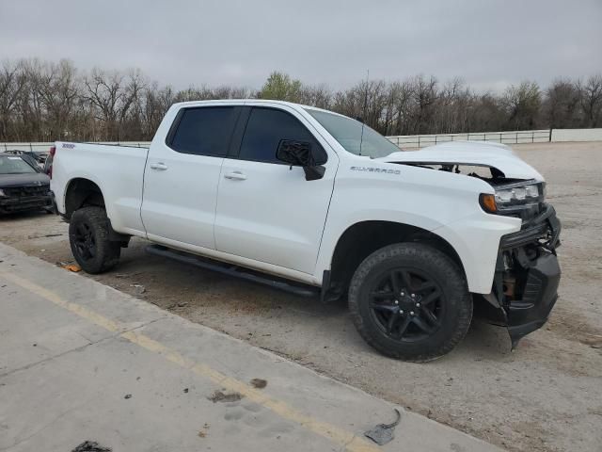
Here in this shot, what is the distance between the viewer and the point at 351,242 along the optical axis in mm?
3715

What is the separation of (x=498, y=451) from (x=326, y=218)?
190 centimetres

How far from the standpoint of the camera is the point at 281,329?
13.5 ft

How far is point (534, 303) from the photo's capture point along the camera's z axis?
320 centimetres

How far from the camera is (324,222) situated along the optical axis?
3.64 meters

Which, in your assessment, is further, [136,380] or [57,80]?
[57,80]

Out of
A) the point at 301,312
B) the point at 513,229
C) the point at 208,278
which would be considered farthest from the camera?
the point at 208,278

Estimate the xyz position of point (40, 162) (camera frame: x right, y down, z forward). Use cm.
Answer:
(-1478, -361, 2627)

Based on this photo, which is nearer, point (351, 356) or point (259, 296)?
point (351, 356)

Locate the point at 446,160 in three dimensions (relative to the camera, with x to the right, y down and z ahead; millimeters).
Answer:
(1020, -459, 3244)

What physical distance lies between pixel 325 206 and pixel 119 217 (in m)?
2.68

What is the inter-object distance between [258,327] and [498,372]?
1986mm

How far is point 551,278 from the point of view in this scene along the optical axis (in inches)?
127

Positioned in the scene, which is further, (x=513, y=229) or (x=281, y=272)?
(x=281, y=272)

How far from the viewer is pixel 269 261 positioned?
3998mm

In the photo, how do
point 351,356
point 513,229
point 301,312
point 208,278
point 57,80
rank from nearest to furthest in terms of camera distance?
point 513,229 < point 351,356 < point 301,312 < point 208,278 < point 57,80

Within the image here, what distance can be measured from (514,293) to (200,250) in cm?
280

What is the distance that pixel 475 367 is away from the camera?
3416 millimetres

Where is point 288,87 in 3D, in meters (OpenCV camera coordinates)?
(-2.00, -21.87, 72.88)

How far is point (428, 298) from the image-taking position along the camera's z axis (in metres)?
3.31

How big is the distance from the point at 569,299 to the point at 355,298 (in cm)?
269

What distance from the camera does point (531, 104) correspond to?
79.4 metres

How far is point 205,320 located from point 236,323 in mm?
306
